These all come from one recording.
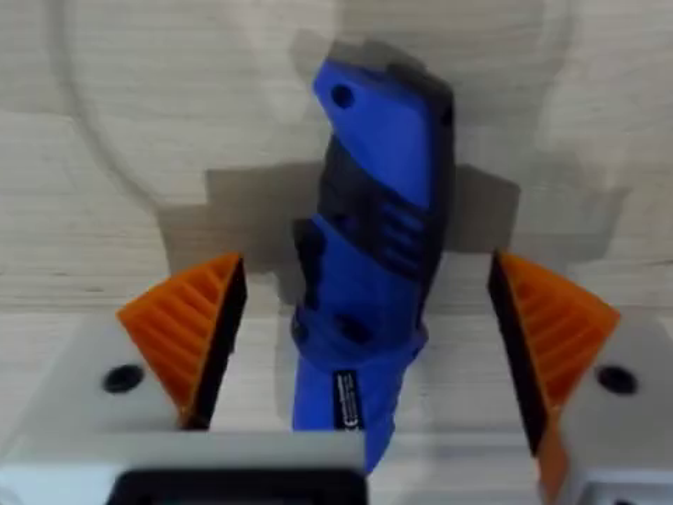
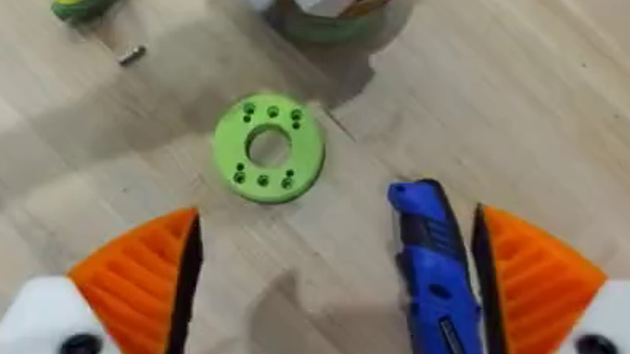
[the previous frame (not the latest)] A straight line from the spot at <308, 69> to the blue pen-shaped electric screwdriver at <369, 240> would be 62 mm long.
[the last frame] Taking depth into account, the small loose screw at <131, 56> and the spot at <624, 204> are 439 mm apart.
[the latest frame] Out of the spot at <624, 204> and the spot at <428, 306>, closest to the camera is the spot at <428, 306>.
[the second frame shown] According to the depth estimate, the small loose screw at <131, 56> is 500 mm from the camera.
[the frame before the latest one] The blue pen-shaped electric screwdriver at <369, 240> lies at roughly 169 mm from the camera.
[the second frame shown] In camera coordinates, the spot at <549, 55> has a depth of 518 mm.
